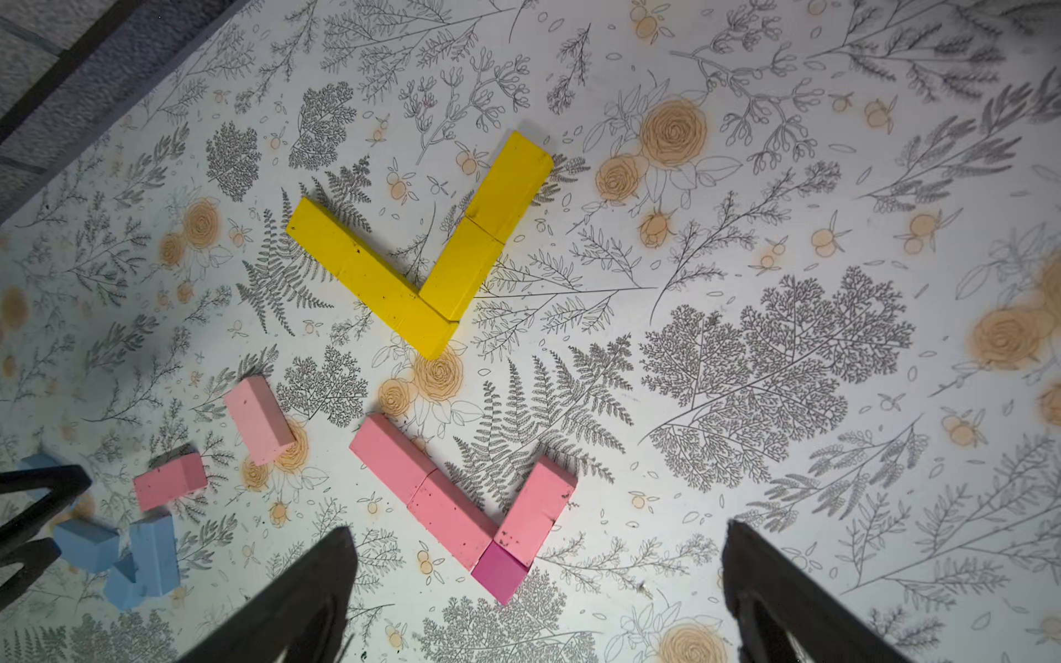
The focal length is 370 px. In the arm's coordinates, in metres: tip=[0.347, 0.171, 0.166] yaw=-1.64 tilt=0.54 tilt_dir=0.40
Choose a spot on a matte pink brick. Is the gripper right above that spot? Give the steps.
Matte pink brick: pixel (499, 572)
Going straight down, the gripper lands at: (598, 419)
Error right in the image ~ -0.063 m
Error up in the image ~ -0.096 m
Image right, in the arm's axes = (cos(yaw), sin(yaw)) = (cos(-1.64), sin(-1.64)) = (-0.069, -0.998)
Image up, in the arm's axes = (-sin(yaw), cos(yaw)) = (0.998, -0.069)
Move = error right * image right + error up * image up = -0.063 * (-0.069, -0.998) + (-0.096) * (0.998, -0.069) = (-0.091, 0.069) m
Target = tip + move = (0.347, 0.171) + (-0.091, 0.069) = (0.256, 0.240) m
Length of the move = sqrt((-0.091)**2 + 0.069**2) = 0.114 m
Lined up (within 0.02 m)? 0.114 >= 0.02, so no
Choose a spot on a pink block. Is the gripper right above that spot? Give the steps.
Pink block: pixel (256, 412)
Going straight down, the gripper lands at: (598, 419)
Error right in the image ~ -0.268 m
Error up in the image ~ -0.008 m
Image right, in the arm's axes = (cos(yaw), sin(yaw)) = (cos(-1.64), sin(-1.64)) = (-0.069, -0.998)
Image up, in the arm's axes = (-sin(yaw), cos(yaw)) = (0.998, -0.069)
Move = error right * image right + error up * image up = -0.268 * (-0.069, -0.998) + (-0.008) * (0.998, -0.069) = (0.011, 0.268) m
Target = tip + move = (0.347, 0.171) + (0.011, 0.268) = (0.358, 0.439) m
Length of the move = sqrt(0.011**2 + 0.268**2) = 0.268 m
Lined up (within 0.02 m)? 0.268 >= 0.02, so no
